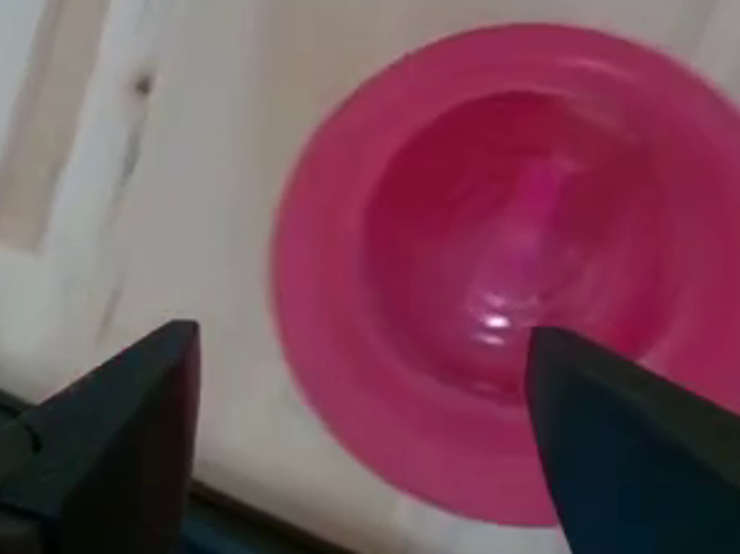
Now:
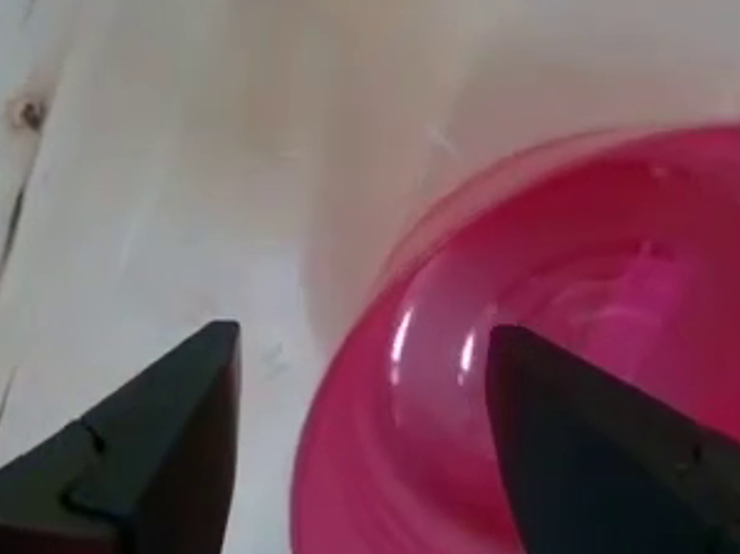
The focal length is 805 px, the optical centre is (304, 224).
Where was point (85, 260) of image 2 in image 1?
[174, 177]
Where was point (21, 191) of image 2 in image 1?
[136, 133]
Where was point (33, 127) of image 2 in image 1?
[144, 94]
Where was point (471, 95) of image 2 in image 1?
[410, 56]
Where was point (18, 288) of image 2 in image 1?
[133, 197]
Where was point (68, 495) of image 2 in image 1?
on the gripper
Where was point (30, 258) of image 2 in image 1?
[141, 176]
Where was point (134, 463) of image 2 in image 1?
on the gripper
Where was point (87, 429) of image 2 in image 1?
on the gripper
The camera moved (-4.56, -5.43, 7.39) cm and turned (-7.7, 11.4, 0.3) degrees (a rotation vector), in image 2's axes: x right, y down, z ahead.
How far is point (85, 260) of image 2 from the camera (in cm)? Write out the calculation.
In image 1: (174, 177)
Lens distortion: small
Corrected for the turn = (174, 177) rotated by (7.7, -11.4, -0.3) degrees = (-3, 62)
Shift in y = 62 - 260 = -198 px
Pixels from centre = 62 - 224 = -162 px
Depth = (focal length · move down - pixels from centre · move ahead) / shift = (805 · (-5.43) - (-162) · 7.39) / (-198) = (-4371.15 - (-1197.18)) / (-198) = -3173.97 / (-198) = 16.0 cm
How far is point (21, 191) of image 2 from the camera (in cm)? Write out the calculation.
In image 1: (136, 133)
Lens distortion: small
Corrected for the turn = (136, 133) rotated by (7.7, -11.4, -0.3) degrees = (-49, 12)
Shift in y = 12 - 191 = -179 px
Pixels from centre = 12 - 224 = -212 px
Depth = (focal length · move down - pixels from centre · move ahead) / shift = (805 · (-5.43) - (-212) · 7.39) / (-179) = (-4371.15 - (-1566.68)) / (-179) = -2804.47 / (-179) = 15.7 cm
